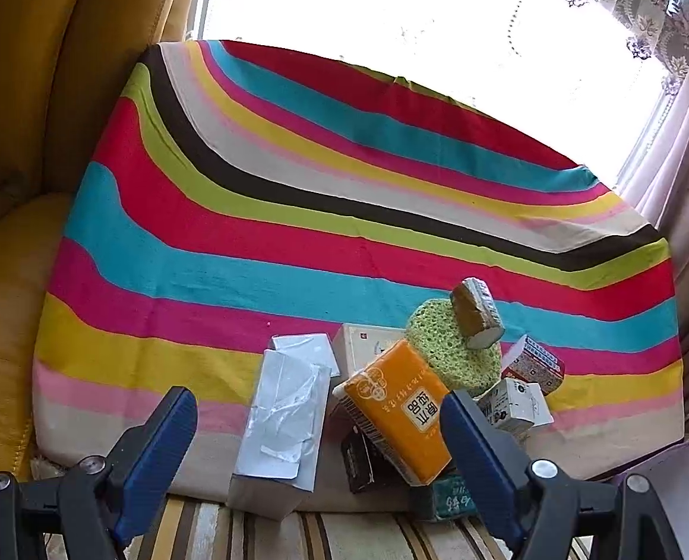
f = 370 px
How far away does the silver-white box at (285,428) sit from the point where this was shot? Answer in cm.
~14.2 cm
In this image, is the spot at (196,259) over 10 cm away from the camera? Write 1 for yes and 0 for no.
1
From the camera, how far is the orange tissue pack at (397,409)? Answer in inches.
~7.3 in
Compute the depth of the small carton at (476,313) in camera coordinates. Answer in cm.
~23.6 cm
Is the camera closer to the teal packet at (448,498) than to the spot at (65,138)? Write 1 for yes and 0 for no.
1
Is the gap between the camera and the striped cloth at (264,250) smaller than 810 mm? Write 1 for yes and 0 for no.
1
